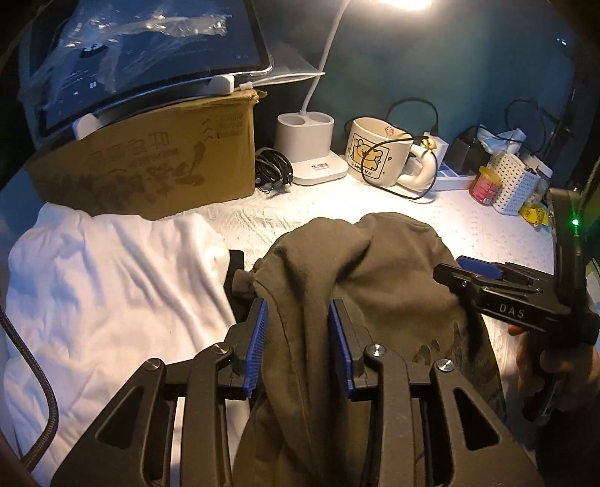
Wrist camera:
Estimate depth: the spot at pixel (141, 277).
Roughly 154mm.
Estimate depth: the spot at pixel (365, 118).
Roughly 312mm.
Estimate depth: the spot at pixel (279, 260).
Roughly 157mm.
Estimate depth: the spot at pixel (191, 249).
Roughly 164mm.
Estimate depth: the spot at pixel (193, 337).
Roughly 144mm.
